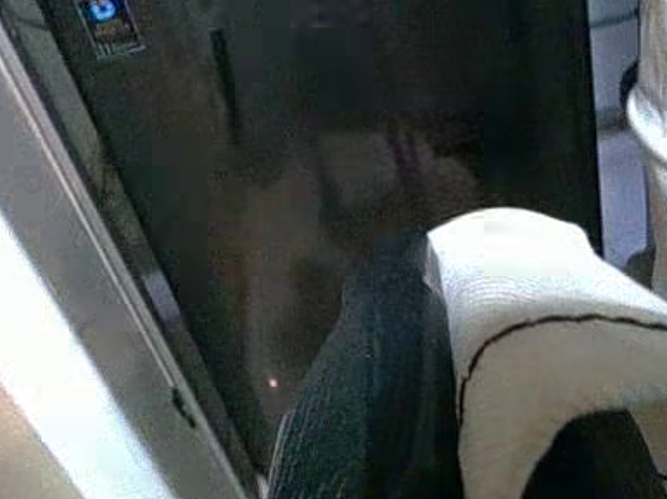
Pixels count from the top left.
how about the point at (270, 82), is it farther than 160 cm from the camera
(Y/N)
N

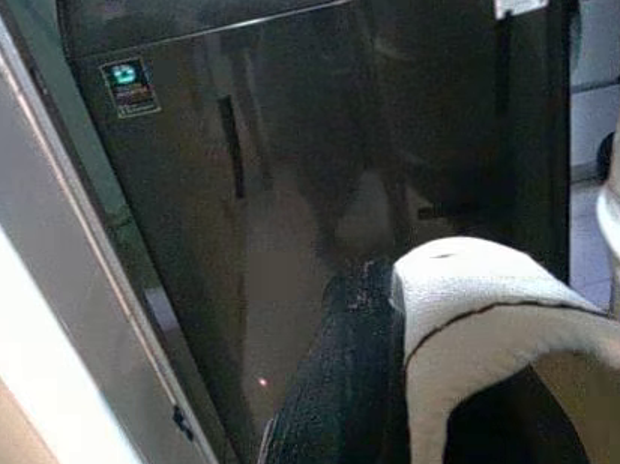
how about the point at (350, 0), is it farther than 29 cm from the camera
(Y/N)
Y

